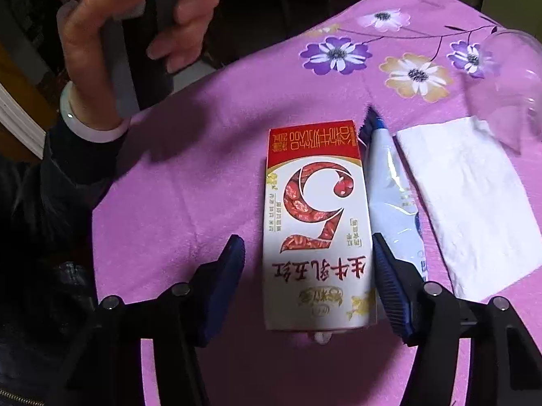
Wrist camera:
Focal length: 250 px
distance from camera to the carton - 11.8 cm
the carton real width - 5.1 cm
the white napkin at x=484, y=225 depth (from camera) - 13.3 cm
